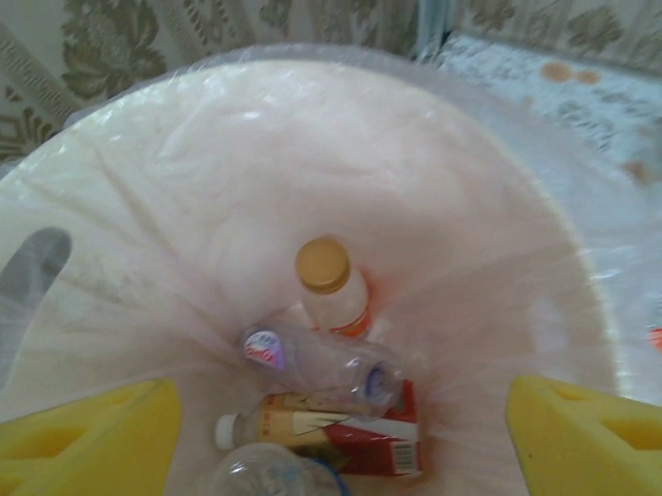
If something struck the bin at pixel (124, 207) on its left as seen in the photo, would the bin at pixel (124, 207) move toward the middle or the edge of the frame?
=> the middle
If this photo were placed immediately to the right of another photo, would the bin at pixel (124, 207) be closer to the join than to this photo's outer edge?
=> yes
